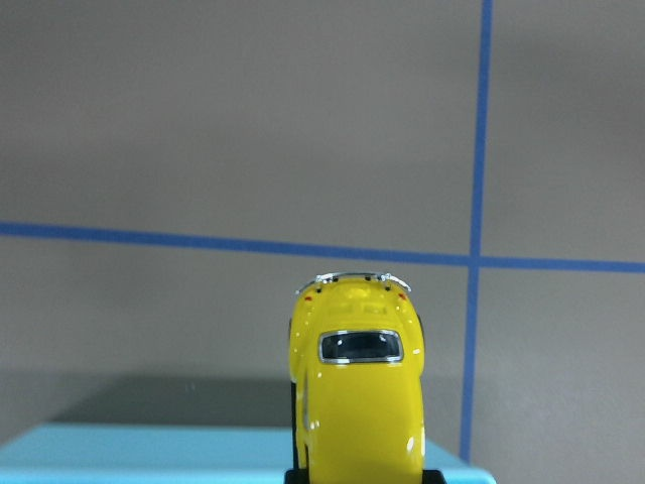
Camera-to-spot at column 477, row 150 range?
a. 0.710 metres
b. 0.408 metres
b
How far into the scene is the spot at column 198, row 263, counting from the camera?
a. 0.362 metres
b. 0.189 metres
a
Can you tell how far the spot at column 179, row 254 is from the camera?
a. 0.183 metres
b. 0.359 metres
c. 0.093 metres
b
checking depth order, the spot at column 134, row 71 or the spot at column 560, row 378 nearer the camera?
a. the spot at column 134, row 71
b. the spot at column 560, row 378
a
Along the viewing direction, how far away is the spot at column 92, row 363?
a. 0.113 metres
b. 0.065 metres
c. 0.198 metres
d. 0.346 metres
d
